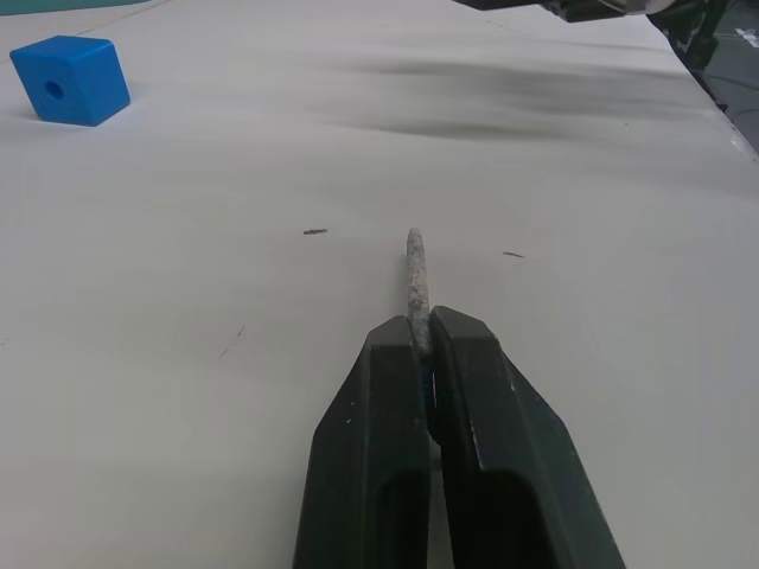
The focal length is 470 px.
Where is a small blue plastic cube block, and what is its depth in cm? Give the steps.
Location: (72, 77)
Endpoints: (29, 95), (119, 66)
Span in pixels = √((119 − 29)² + (95 − 66)²) = 95 px
True span ≈ 3.9 cm
Depth = focal length × true span ÷ span in pixels = 470 × 3.9 ÷ 95 = 19.3 cm
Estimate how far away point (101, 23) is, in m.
0.35
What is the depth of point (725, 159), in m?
0.20
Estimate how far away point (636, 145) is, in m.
0.21
